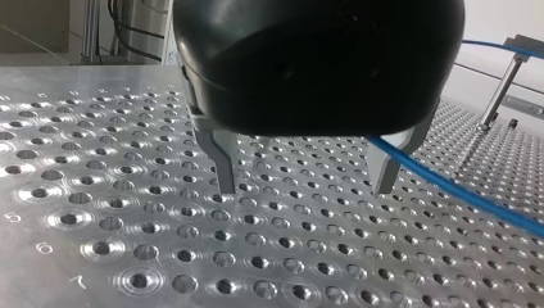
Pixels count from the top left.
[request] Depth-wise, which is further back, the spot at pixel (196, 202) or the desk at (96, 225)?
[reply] the spot at pixel (196, 202)
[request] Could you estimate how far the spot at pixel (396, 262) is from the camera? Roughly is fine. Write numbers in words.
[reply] eighteen centimetres
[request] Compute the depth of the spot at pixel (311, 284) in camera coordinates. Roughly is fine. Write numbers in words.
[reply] fifteen centimetres
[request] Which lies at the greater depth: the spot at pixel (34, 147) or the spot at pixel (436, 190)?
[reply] the spot at pixel (436, 190)
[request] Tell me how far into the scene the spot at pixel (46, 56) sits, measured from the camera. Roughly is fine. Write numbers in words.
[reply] two hundred twenty-seven centimetres
